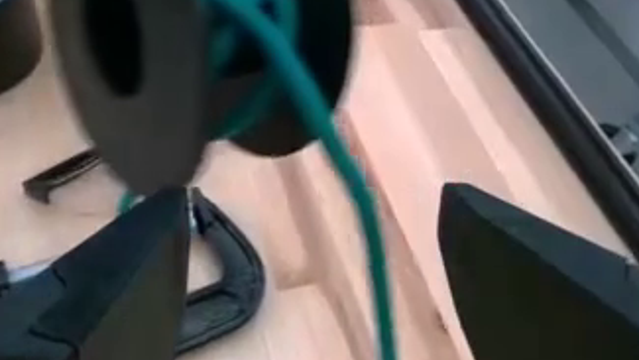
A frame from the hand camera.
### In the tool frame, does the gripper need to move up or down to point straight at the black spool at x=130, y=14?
Shift up.

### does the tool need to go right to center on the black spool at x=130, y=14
Nope.

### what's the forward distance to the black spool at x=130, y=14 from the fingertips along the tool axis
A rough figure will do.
3 cm in the pointing direction.

